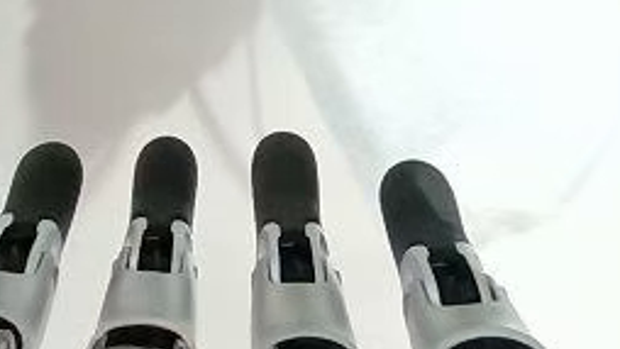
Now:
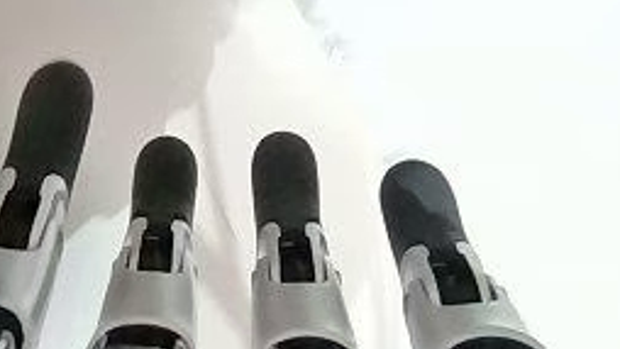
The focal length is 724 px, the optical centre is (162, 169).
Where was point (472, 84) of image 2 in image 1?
[499, 185]
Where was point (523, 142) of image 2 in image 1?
[553, 251]
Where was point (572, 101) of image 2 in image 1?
[607, 212]
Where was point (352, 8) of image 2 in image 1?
[375, 98]
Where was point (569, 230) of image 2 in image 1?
out of view
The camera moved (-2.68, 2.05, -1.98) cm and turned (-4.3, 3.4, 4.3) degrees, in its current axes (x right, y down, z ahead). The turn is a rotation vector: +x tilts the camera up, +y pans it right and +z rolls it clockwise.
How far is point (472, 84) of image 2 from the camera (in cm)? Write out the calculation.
Same point in image 1: (499, 185)
Lens distortion: small
With the camera's turn undone = (499, 185) rotated by (4.3, -3.4, -4.3) degrees = (447, 108)
Parallax in x = 447 - 472 = -25 px
Pixels from centre = 447 - 162 = 285 px
Depth = (focal length * move right - pixels from centre * move ahead) / parallax = (724 * (-2.68) - 285 * (-1.98)) / (-25) = (-1940.32 - (-564.3)) / (-25) = -1376.02 / (-25) = 55.0 cm
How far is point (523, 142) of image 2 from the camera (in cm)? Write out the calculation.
Same point in image 1: (553, 251)
Lens distortion: small
With the camera's turn undone = (553, 251) rotated by (4.3, -3.4, -4.3) degrees = (501, 168)
Parallax in y = 168 - 142 = 26 px
Pixels from centre = 168 - 169 = -1 px
Depth = (focal length * move down - pixels from centre * move ahead) / parallax = (724 * 2.05 - (-1) * (-1.98)) / 26 = (1484.2 - 1.98) / 26 = 1482.22 / 26 = 57.0 cm
